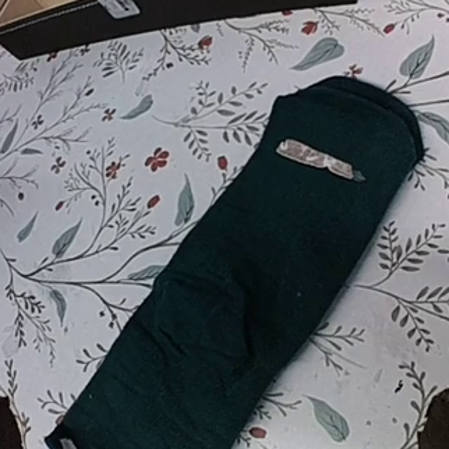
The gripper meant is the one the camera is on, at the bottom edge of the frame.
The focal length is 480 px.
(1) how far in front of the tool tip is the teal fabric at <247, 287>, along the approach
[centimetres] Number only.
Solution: 11.6
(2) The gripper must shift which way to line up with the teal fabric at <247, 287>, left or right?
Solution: right
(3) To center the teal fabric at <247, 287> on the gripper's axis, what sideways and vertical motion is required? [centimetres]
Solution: right: 1.3 / down: 5.0
